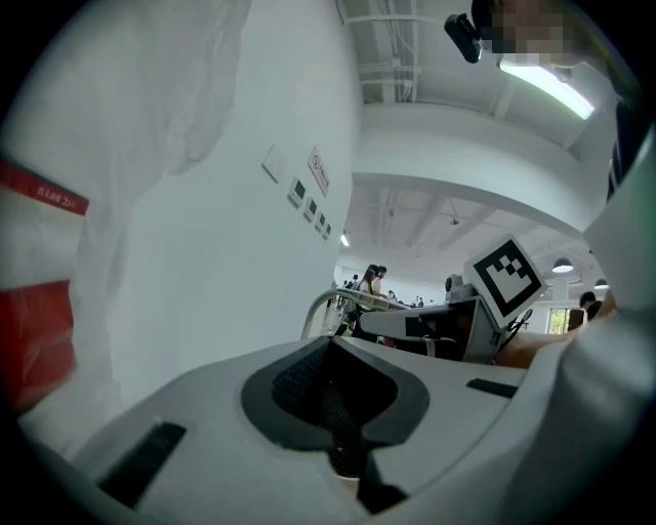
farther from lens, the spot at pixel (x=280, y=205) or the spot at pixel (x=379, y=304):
the spot at pixel (x=280, y=205)
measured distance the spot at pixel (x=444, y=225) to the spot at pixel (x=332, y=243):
3.477 meters
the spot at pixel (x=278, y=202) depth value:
0.476 meters
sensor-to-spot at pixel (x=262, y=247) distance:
0.450 meters
